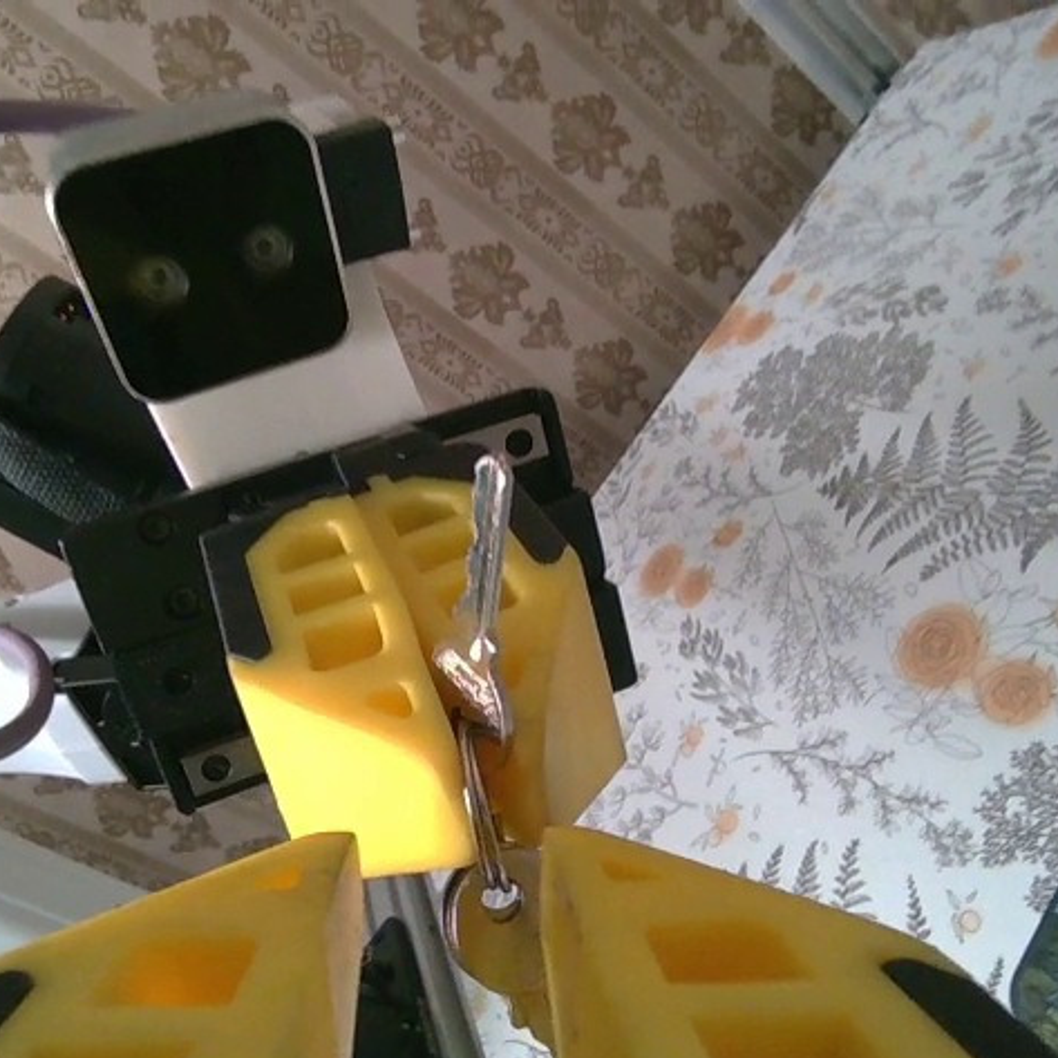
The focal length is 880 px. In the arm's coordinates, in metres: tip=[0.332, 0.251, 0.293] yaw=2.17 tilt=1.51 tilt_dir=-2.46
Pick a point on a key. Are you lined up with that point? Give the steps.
Key: at (466, 658)
Going straight down, the gripper lands at: (497, 892)
Offset right in the image ≈ 0.012 m (measured parallel to the ground, though from here the point appears left of the landing spot)
Offset up in the image ≈ 0.020 m
Image right, in the arm's axes = (cos(yaw), sin(yaw)) = (cos(2.17), sin(2.17)) = (-0.564, 0.826)
Image up, in the arm's axes = (-sin(yaw), cos(yaw)) = (-0.826, -0.564)
Move = offset right · image right + offset up · image up = 0.012 · (-0.564, 0.826) + 0.020 · (-0.826, -0.564) = (-0.023, -0.001) m
Target = tip + move = (0.332, 0.251) + (-0.023, -0.001) = (0.309, 0.250) m
Length of the move = √((-0.023)² + (-0.001)²) = 0.023 m
Lined up (within 0.02 m)? 0.023 ≥ 0.02, so no
